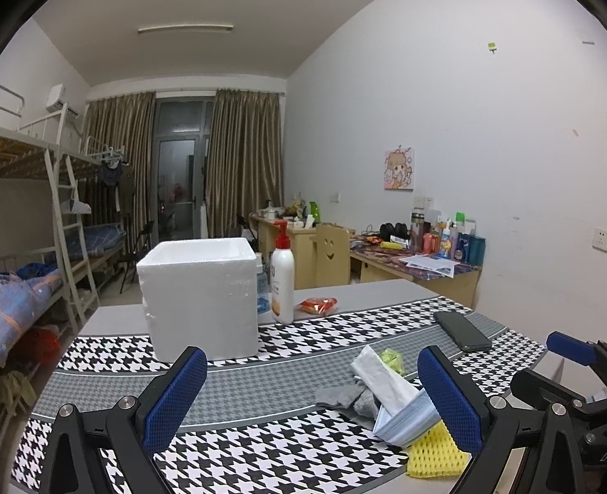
(1) Where along the depth axis is the spot seen at <243, 378>, counting from the camera? Tell me briefly.
Solution: About 12.4 inches from the camera.
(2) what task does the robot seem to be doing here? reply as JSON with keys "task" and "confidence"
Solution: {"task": "tidying or sorting items on the table", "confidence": "low"}
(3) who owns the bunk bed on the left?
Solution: Can't tell from the photo who owns it.
(4) Which one is closer up, point <206, 445> or point <507, 348>? Answer in a sentence.
Solution: The nearer one is point <206, 445>.
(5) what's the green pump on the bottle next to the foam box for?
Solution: The pump on that bottle is red, not green, and it's for dispensing what's inside.
